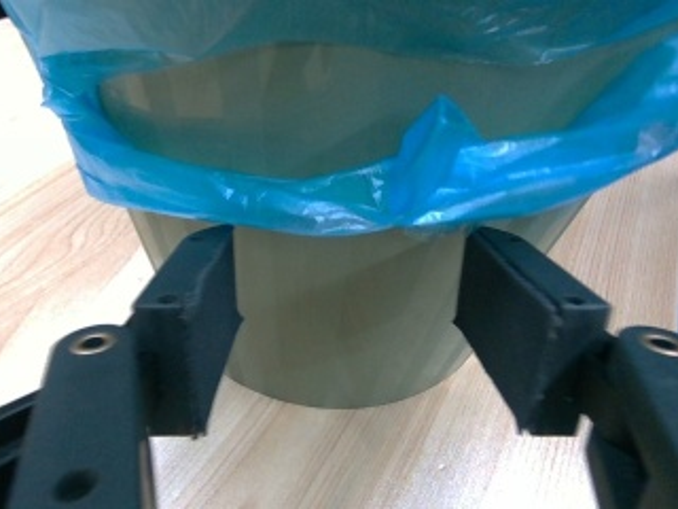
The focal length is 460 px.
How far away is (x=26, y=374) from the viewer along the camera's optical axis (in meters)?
0.178

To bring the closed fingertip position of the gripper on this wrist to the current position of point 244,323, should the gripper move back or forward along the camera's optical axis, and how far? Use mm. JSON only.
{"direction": "forward", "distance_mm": 38}

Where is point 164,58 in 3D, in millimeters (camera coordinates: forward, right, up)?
(93, -36, 41)

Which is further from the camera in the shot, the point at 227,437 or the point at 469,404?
the point at 469,404

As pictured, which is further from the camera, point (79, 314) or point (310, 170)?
point (79, 314)

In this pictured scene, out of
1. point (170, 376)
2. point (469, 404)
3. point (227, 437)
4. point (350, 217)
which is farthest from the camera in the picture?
point (469, 404)

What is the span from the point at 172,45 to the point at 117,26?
0.039 feet

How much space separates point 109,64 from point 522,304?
0.099 m

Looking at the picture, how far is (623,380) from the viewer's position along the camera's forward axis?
6.8 centimetres

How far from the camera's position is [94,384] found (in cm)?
6.0

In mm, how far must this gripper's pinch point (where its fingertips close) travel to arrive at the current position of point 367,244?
12

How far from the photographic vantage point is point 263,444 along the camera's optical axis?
169 mm

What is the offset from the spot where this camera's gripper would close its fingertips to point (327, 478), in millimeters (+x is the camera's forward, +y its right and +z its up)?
(51, -8, -74)

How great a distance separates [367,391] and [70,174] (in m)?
0.221

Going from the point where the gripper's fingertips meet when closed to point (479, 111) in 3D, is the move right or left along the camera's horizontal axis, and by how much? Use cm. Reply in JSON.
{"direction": "right", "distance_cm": 2.5}

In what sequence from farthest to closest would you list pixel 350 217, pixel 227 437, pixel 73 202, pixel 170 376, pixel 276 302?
pixel 73 202, pixel 227 437, pixel 276 302, pixel 350 217, pixel 170 376

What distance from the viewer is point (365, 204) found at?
4.02 inches

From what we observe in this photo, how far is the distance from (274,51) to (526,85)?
0.053 metres

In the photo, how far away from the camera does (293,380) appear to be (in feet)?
0.557

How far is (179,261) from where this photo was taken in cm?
8.6

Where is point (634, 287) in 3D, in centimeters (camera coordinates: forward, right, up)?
(24.6, 15.3, -1.7)

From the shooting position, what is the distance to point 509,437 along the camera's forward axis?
182mm

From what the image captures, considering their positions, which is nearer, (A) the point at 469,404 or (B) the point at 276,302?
(B) the point at 276,302

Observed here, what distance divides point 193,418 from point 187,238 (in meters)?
0.037

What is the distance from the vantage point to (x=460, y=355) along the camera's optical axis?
186mm

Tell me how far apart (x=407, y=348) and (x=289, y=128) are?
90 mm

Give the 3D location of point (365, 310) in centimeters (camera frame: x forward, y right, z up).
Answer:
(14.0, 0.8, -1.7)
